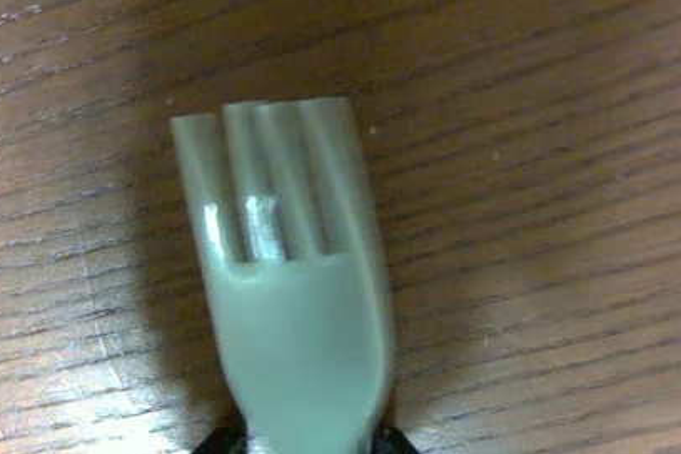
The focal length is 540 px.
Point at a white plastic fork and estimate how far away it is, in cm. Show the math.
Pixel: (292, 262)
Opposite edges: (221, 355), (389, 319)
Apparent size = √((389 - 221)² + (355 - 319)²) = 172 px
True size ≈ 2.7 cm
Depth = focal length · true size / apparent size = 540 · 2.7 / 172 = 8.5 cm
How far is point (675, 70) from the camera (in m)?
0.074
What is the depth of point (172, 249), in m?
0.084
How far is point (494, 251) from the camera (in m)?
0.084
